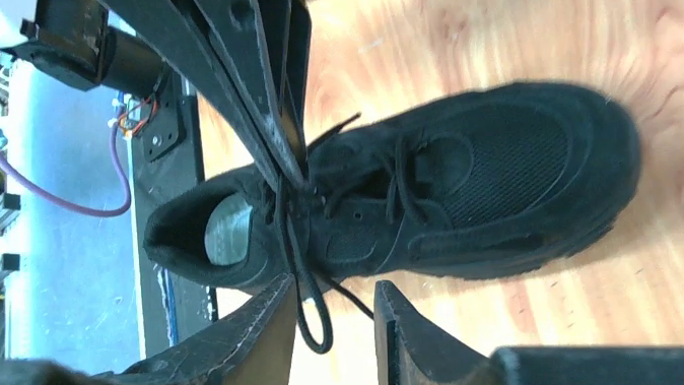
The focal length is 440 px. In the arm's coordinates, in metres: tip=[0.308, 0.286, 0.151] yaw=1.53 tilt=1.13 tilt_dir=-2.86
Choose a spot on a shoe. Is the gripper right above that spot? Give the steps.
Shoe: pixel (473, 189)
Where the gripper would land: (470, 291)
Error right in the picture ≈ 0.028 m
Error up in the picture ≈ 0.042 m
Picture right, in the arm's axes = (cos(yaw), sin(yaw)) = (cos(1.53), sin(1.53)) = (0.041, 0.999)
Picture up, in the arm's axes = (-sin(yaw), cos(yaw)) = (-0.999, 0.041)
Move = error right · picture right + error up · picture up = 0.028 · (0.041, 0.999) + 0.042 · (-0.999, 0.041) = (-0.041, 0.030) m
New position = tip + move = (0.308, 0.286) + (-0.041, 0.030) = (0.267, 0.316) m
Distance to move = √((-0.041)² + 0.030²) = 0.051 m
Lined up (within 0.02 m)? 0.051 ≥ 0.02, so no
